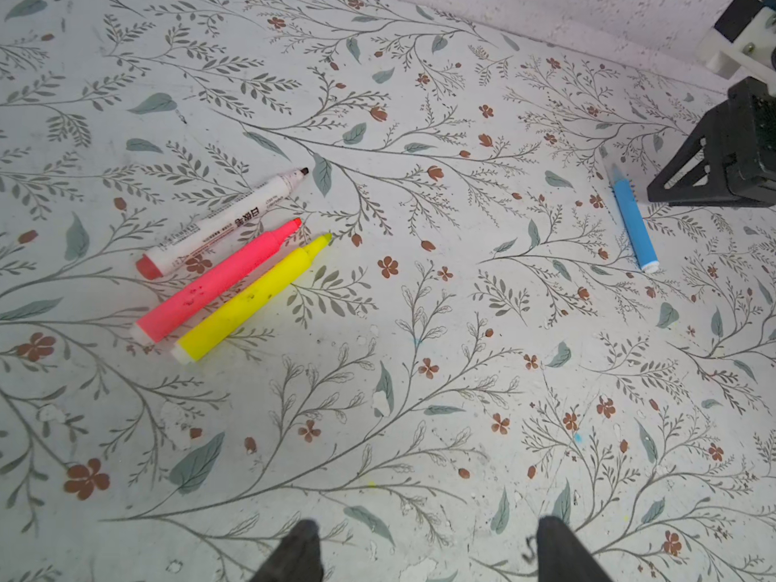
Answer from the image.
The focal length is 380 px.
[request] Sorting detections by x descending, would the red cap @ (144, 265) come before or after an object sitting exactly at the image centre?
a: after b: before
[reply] a: after
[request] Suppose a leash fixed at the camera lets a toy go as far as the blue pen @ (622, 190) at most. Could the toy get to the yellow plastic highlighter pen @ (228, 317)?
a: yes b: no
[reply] a: yes
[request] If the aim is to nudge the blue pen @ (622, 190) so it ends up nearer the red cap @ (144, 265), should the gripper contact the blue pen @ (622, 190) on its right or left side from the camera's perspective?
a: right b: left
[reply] a: right
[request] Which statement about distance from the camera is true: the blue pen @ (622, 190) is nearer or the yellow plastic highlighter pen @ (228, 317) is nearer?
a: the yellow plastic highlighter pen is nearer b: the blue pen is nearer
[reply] a: the yellow plastic highlighter pen is nearer
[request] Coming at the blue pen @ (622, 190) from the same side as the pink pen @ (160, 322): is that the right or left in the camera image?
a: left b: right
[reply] a: left
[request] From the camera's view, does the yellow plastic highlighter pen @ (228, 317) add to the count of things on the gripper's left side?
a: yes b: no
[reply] a: yes
